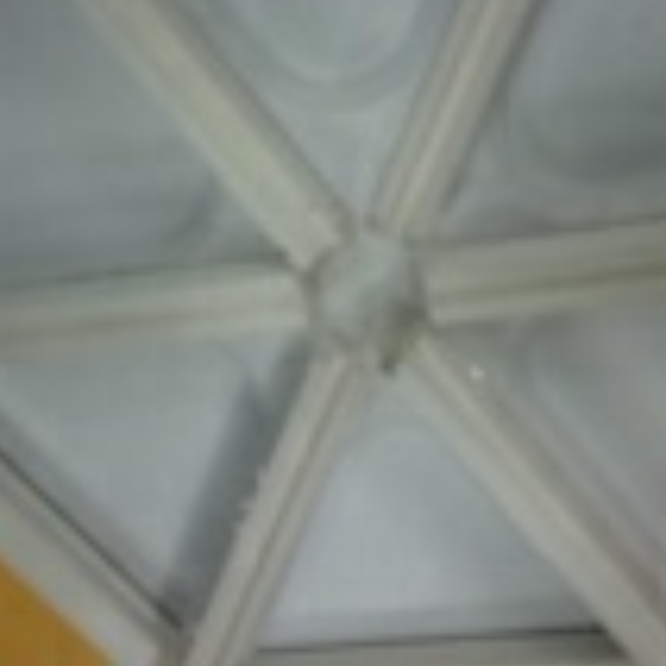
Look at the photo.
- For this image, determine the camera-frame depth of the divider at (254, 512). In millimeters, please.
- About 149 millimetres from the camera.
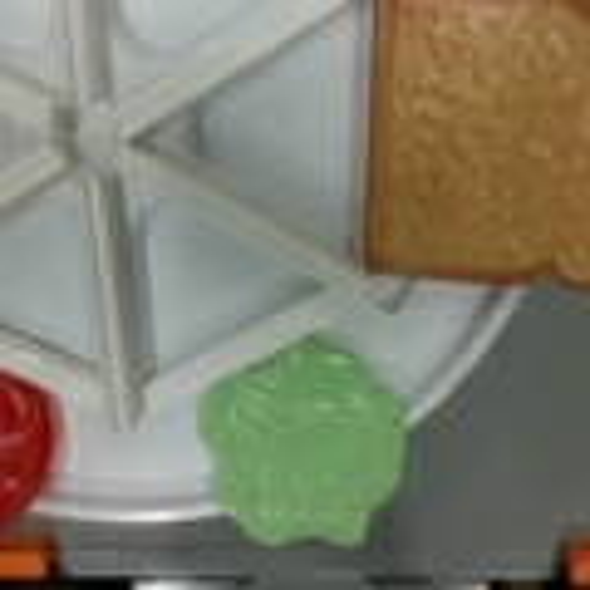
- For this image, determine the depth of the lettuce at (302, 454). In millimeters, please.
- About 252 millimetres from the camera.
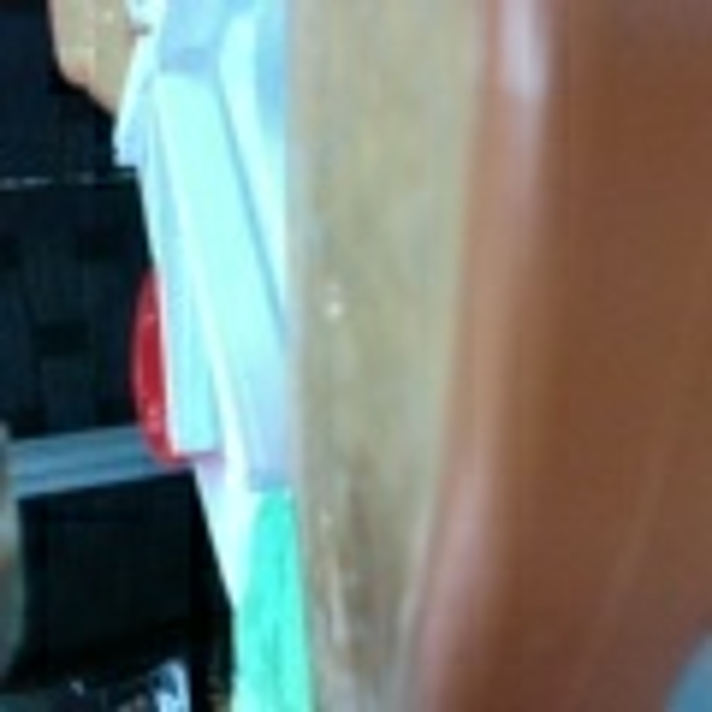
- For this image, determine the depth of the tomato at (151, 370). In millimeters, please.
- About 275 millimetres from the camera.
